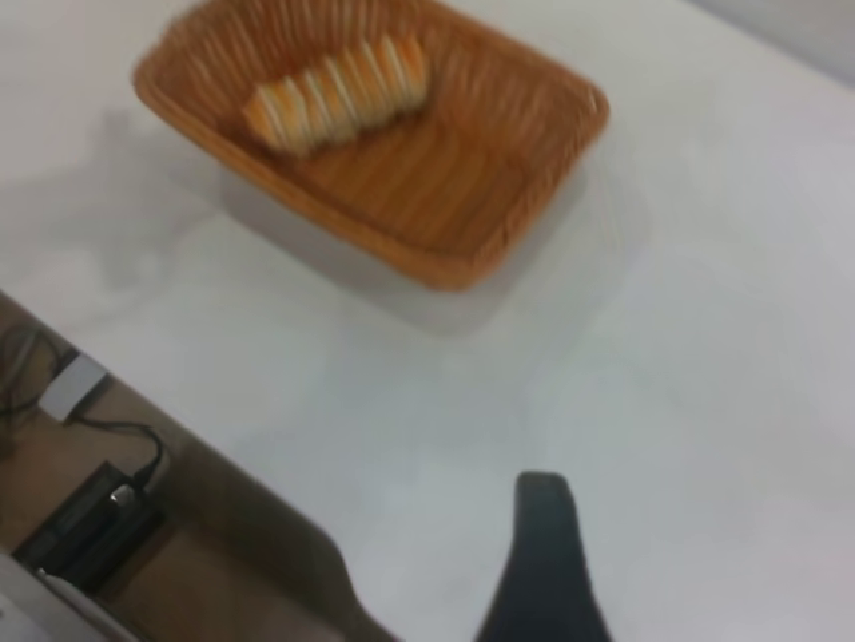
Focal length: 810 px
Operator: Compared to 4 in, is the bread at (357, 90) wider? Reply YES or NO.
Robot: NO
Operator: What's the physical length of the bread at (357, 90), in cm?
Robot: About 14.2 cm, I think.
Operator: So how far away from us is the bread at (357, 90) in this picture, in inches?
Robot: I'd say 23.5 in.
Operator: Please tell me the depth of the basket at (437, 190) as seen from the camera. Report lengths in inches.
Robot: Roughly 24.4 in.
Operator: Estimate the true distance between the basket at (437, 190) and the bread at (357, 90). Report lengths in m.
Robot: About 0.094 m.
